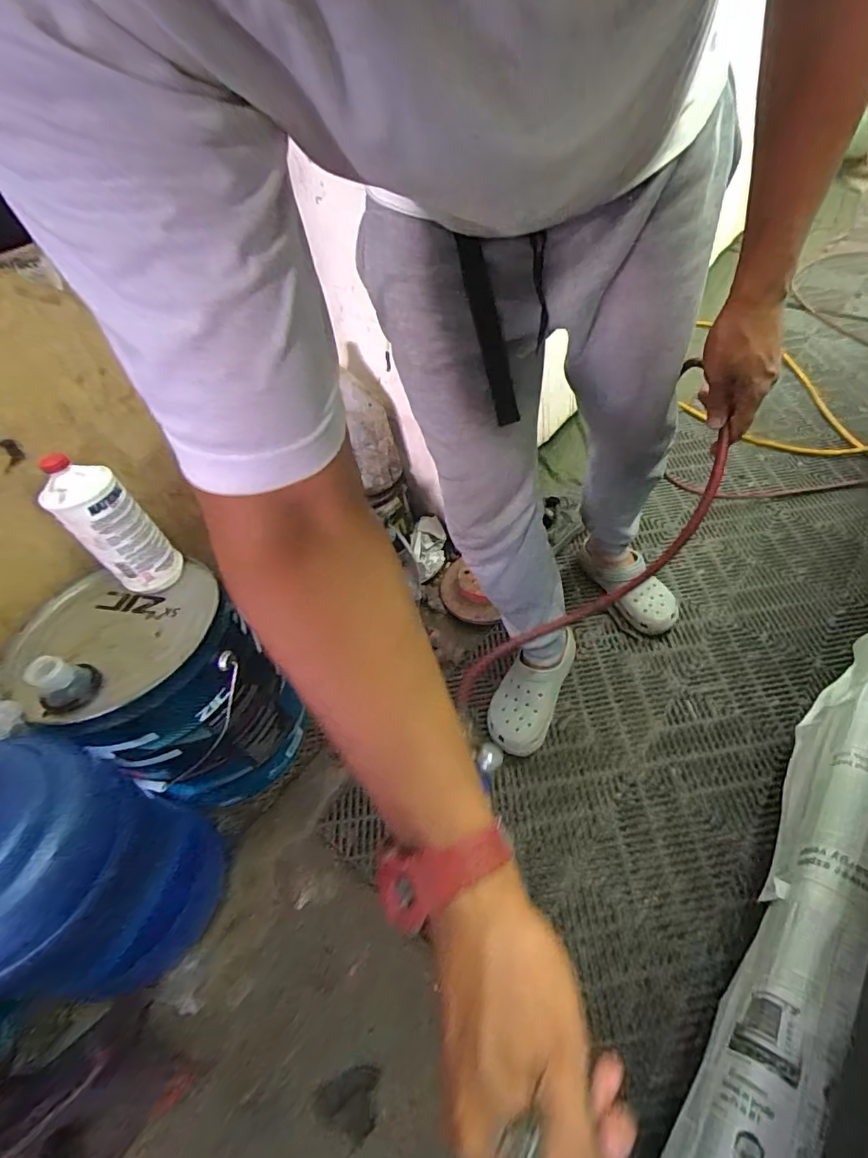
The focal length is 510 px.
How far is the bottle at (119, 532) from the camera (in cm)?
69.6
